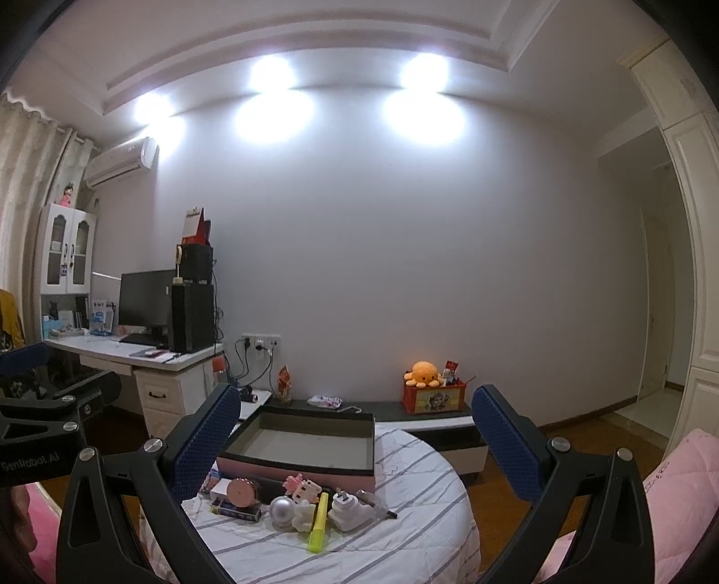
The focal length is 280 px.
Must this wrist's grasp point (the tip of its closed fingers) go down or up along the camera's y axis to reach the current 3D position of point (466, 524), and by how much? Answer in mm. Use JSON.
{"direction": "down", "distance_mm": 281}

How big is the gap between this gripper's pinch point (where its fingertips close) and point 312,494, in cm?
32.0

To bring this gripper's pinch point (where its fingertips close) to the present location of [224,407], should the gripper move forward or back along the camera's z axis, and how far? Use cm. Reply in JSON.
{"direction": "back", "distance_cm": 3.7}

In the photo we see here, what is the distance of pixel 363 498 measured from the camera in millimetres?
349

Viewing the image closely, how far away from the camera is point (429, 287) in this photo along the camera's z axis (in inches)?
62.30

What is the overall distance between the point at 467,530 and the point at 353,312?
4.415ft

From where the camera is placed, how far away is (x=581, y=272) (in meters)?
1.596

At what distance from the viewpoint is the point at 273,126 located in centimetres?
152.8

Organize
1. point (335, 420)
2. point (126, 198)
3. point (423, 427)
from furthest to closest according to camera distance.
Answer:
point (126, 198) → point (423, 427) → point (335, 420)

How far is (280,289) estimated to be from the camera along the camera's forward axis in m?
1.567

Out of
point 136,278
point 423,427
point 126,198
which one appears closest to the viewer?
point 423,427

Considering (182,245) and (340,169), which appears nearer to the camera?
(182,245)

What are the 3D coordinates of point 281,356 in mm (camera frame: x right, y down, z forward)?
(-430, 284, 1582)

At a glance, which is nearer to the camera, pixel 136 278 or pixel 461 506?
pixel 461 506

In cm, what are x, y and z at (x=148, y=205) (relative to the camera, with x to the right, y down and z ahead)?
(-152.8, -76.7, 153.8)

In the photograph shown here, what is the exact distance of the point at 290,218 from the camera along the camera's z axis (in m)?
1.553

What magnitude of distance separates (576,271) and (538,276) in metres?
0.428

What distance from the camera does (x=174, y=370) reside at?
103.6cm

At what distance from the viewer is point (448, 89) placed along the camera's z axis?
1466 mm

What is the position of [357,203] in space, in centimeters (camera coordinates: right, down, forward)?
(2.0, -61.8, 155.6)

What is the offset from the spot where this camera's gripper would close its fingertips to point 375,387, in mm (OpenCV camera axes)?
(123, 436, 1469)

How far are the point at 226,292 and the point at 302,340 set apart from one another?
0.554m

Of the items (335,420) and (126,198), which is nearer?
(335,420)

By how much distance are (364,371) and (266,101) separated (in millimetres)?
1988

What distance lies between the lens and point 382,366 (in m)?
1.595

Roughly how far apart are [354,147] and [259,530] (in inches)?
72.32

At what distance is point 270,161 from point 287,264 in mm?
699
